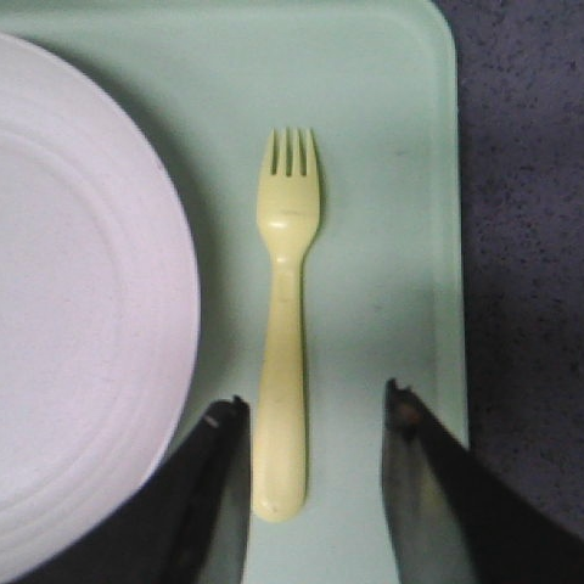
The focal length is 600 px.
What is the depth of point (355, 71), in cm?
25.2
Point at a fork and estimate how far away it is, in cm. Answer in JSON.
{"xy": [288, 185], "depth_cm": 24.3}
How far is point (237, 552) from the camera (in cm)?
10.3
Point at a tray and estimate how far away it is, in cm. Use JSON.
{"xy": [213, 73], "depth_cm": 25.4}
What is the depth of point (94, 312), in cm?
24.2
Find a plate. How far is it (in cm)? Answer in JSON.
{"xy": [59, 279], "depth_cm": 24.3}
